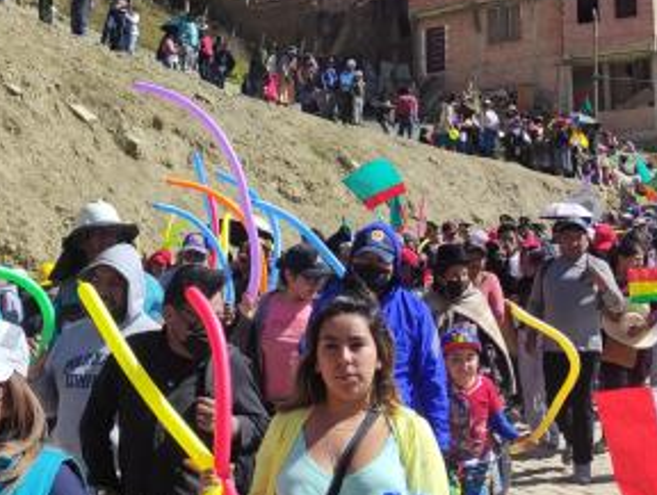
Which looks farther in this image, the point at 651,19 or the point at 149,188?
the point at 651,19

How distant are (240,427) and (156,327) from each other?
2.90 ft

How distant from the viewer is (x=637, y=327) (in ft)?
25.9

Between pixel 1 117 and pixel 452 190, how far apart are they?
13.7 metres

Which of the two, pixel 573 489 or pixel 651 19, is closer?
pixel 573 489

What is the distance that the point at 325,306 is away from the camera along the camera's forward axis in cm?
308

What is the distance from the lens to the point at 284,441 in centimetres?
301

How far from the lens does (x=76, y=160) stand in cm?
1683

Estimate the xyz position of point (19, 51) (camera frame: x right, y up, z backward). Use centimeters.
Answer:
(-605, 382, -1810)

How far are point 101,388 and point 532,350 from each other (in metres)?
5.46

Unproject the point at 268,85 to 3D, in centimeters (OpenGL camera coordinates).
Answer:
(-170, 456, -2662)

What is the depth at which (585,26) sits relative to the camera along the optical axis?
44252 mm

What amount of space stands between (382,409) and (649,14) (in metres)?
44.2

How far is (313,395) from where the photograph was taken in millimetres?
3087

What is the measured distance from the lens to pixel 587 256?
7.87m

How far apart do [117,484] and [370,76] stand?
43489mm

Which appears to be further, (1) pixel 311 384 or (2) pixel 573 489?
(2) pixel 573 489

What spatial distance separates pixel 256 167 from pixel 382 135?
710 cm

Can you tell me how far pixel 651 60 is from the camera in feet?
143

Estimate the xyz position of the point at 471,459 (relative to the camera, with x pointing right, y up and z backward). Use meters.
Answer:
(0.74, -1.10, -5.24)

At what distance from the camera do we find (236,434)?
143 inches

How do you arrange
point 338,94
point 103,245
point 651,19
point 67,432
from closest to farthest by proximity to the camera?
1. point 67,432
2. point 103,245
3. point 338,94
4. point 651,19

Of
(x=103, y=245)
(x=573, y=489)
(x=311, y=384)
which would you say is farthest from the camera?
(x=573, y=489)
